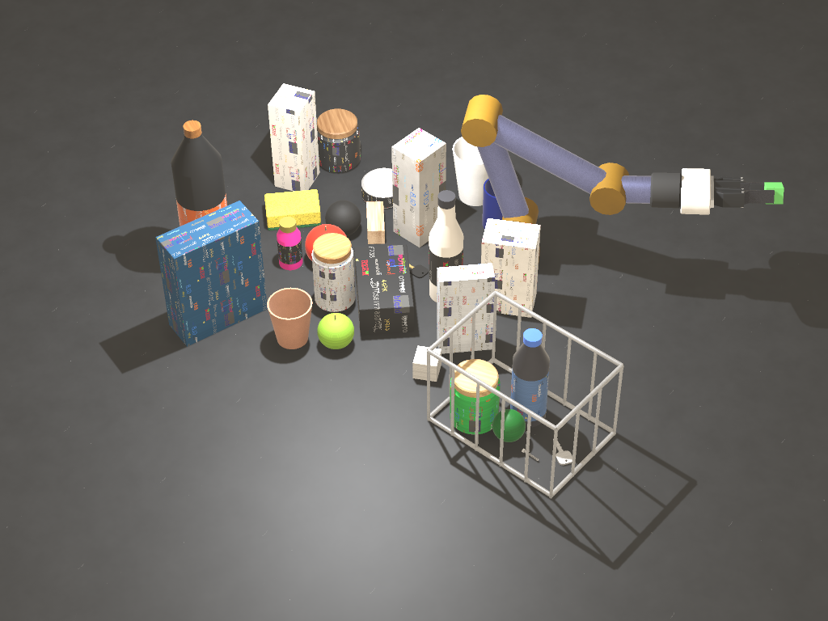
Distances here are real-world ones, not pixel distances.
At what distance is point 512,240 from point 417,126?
1.858ft

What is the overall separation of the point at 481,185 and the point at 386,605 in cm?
91.9

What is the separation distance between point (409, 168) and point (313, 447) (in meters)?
0.550

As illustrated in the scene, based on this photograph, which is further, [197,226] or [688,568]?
[197,226]

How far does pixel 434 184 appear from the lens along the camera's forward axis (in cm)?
307.2

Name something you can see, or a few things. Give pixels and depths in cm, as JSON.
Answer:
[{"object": "block", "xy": [375, 222], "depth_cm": 314.1}, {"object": "bottle", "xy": [289, 244], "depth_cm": 305.6}]

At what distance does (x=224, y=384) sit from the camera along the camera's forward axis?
2.905 metres

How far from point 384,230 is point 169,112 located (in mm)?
587

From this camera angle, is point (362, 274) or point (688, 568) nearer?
point (688, 568)

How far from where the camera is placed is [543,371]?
2744mm

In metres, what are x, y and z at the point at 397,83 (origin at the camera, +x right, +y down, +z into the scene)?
(-0.034, -0.465, 3.489)

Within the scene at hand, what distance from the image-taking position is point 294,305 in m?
2.966

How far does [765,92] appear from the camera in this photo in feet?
11.348

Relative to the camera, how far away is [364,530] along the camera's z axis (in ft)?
8.804

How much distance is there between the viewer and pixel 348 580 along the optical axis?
8.582ft

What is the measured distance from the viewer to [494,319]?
112.60 inches

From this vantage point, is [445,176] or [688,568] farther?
[445,176]

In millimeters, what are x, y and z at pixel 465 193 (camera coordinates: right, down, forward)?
(97, -220, 3203)
